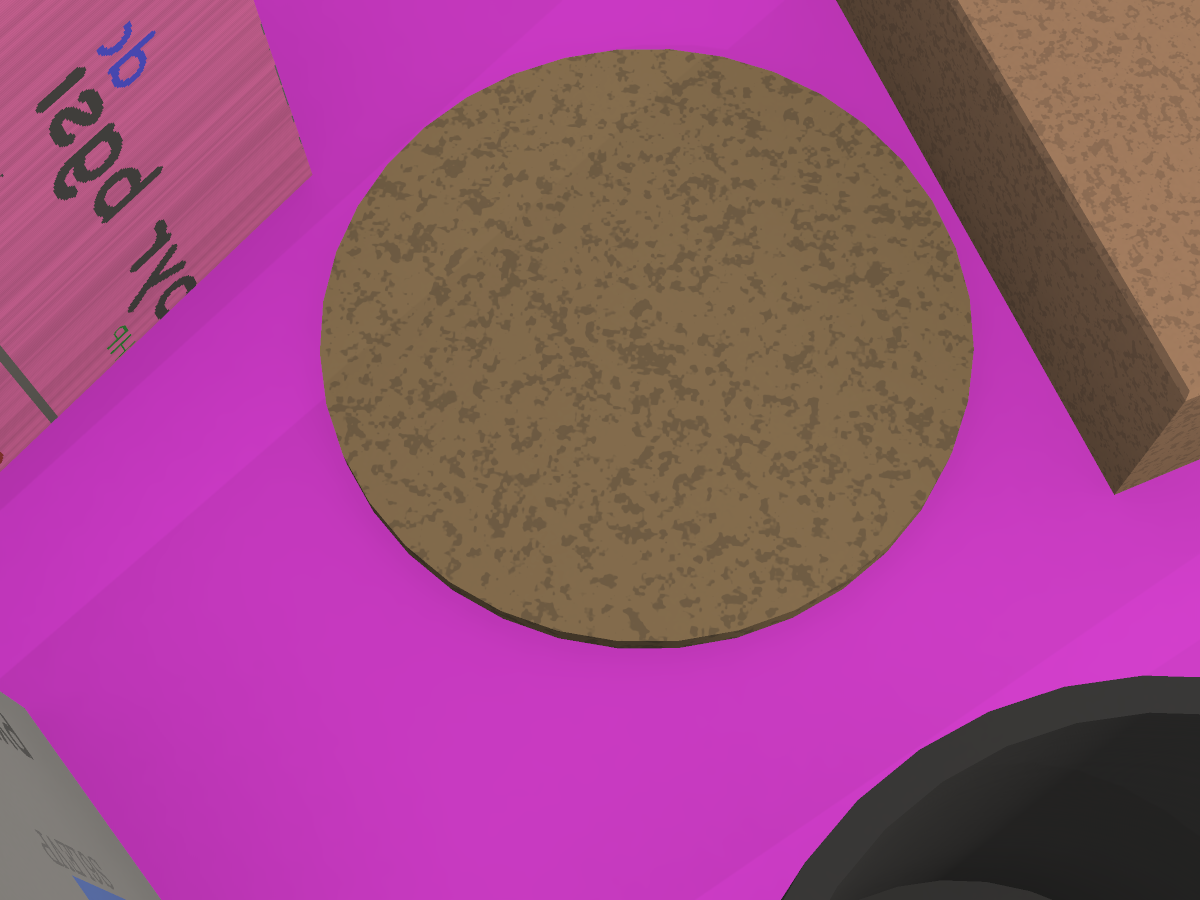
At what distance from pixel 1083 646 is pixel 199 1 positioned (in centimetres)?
14.8

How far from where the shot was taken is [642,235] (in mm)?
266

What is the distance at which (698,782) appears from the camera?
0.239 metres

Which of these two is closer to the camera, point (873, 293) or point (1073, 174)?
point (1073, 174)

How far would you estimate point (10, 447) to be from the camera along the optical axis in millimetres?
255

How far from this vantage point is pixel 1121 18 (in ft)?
0.786

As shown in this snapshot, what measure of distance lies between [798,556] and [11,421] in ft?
0.376

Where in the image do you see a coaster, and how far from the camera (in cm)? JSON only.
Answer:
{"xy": [646, 348], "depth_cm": 25.9}

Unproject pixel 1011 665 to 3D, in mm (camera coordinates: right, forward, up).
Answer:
(58, 244, -30)

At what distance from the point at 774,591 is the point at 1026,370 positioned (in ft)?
0.174

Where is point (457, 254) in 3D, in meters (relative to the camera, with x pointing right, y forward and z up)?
(-0.022, 0.265, 0.030)

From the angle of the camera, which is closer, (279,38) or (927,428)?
(927,428)

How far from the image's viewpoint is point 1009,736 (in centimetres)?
13.7

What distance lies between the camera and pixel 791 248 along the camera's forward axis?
26.4 centimetres

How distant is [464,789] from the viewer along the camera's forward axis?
239 millimetres

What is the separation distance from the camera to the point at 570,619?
0.244m

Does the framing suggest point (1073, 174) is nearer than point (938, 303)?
Yes

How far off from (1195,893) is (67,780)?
143mm
